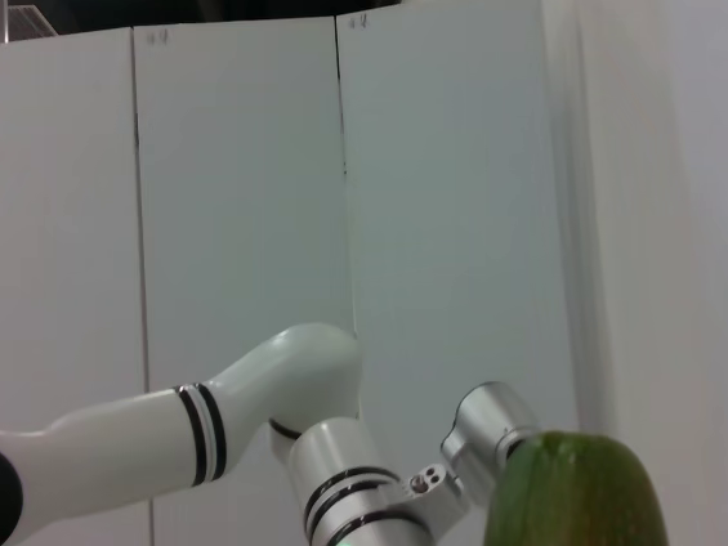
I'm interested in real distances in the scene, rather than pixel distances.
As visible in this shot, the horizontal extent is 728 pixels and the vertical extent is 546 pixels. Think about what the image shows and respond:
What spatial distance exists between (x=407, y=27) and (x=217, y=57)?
29.4 centimetres

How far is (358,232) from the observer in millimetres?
1148

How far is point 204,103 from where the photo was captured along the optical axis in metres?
1.20

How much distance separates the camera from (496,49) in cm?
112.7

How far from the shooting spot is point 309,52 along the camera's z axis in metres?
1.18

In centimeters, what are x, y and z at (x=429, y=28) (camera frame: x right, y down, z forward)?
(9.6, -35.6, 114.3)

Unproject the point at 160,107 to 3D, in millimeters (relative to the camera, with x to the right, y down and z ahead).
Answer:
(-311, -253, 1203)

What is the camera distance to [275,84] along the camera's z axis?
1.19 m

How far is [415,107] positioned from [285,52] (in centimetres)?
22.0

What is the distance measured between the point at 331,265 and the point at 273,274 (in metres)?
0.09

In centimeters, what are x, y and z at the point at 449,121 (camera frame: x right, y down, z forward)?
(12.3, -21.9, 113.2)

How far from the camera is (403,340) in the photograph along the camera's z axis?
44.53 inches

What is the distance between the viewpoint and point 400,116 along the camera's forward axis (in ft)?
3.75

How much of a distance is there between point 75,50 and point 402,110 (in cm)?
51.6

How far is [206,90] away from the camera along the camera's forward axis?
119.9cm

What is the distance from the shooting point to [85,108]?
1209 mm

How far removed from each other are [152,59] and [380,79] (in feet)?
1.17

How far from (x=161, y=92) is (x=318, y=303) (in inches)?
15.97
